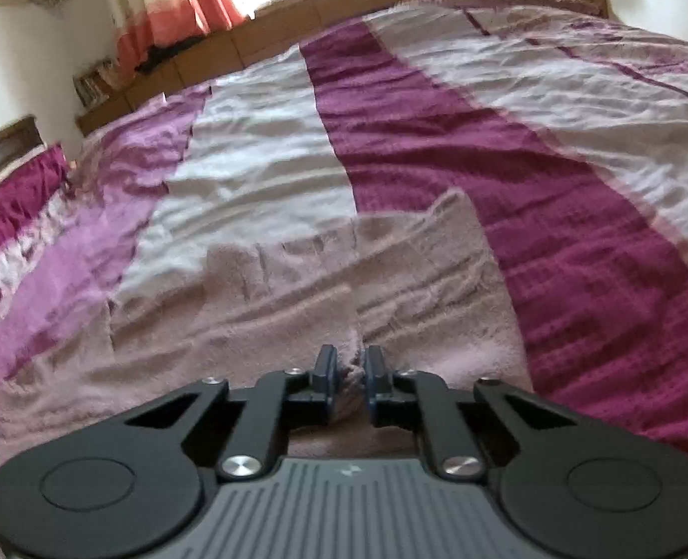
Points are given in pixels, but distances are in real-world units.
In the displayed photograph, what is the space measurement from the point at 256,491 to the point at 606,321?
174 mm

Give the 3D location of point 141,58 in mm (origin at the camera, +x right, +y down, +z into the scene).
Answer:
(-1310, -1391, 1816)

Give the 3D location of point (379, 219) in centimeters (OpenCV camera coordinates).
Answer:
(2.5, -4.2, 25.8)

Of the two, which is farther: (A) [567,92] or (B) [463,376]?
(A) [567,92]

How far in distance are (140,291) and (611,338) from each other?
0.371 metres

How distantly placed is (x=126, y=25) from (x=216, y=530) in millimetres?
2793

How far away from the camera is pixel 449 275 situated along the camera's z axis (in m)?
0.192

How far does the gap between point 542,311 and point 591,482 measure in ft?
0.467

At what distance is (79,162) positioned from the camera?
1.025 m

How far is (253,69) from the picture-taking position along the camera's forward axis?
912mm

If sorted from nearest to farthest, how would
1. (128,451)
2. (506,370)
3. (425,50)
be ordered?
(128,451)
(506,370)
(425,50)

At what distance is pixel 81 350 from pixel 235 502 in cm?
35.0

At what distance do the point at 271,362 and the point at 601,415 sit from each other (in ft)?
0.538

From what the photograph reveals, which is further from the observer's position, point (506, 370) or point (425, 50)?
point (425, 50)

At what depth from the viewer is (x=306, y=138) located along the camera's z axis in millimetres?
478

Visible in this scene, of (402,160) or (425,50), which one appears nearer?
(402,160)

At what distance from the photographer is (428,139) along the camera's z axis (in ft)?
1.150

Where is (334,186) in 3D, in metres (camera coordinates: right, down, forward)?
(-0.009, -0.086, 0.339)

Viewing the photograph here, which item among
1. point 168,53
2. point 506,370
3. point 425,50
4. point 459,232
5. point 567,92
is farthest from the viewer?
point 168,53

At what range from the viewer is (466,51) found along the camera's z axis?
0.549m

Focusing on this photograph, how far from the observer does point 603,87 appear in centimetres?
29.7

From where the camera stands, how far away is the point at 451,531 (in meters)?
0.042

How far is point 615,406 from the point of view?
122 millimetres
